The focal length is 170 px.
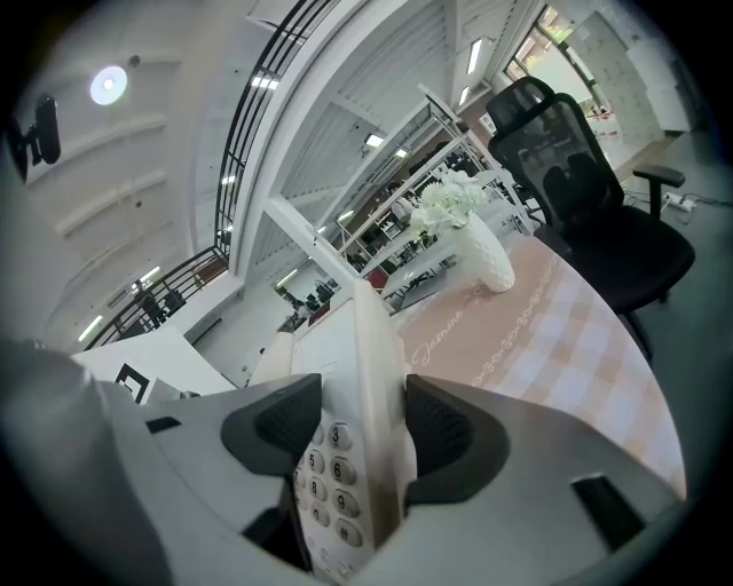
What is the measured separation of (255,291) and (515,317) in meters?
5.690

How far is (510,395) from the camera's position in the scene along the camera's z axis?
174mm

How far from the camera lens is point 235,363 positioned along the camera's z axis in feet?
11.995

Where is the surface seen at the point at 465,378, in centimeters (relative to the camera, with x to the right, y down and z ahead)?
(17.6, 15.2, 25.5)

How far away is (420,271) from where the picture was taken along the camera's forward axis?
198.7 cm

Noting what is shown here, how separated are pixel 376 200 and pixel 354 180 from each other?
5145mm

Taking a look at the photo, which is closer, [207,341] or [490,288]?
[490,288]

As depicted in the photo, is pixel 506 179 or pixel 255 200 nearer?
pixel 506 179

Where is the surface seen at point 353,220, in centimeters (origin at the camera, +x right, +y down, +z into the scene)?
(-44.4, -301.0, 700.5)

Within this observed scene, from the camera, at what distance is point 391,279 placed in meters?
2.611

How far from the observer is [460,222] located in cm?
24.1

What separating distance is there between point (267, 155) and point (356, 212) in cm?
546.6

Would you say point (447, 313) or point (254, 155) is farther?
point (254, 155)

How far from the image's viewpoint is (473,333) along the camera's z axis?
1.024 ft

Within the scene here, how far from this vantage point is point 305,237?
213.0cm

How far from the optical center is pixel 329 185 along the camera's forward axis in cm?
364.2

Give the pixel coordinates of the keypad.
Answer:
(326,465)

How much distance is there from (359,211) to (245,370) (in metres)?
6.717
